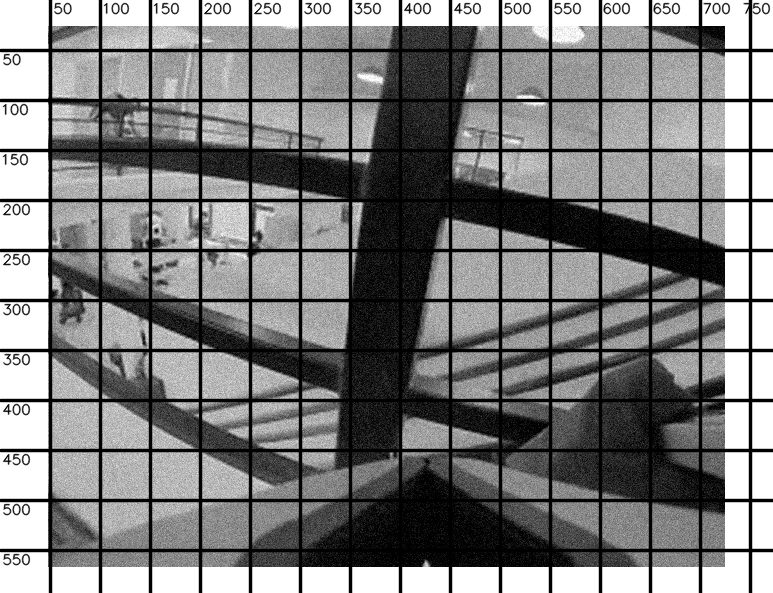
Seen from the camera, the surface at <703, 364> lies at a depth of 1.42 metres.
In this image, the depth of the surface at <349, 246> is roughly 1.89 metres.
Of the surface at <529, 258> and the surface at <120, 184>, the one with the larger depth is the surface at <120, 184>.
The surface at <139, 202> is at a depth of 3.87 metres.
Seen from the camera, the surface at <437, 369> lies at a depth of 1.93 metres.
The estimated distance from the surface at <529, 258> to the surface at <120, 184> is 4.41 metres.
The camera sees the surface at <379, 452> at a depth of 0.33 metres.
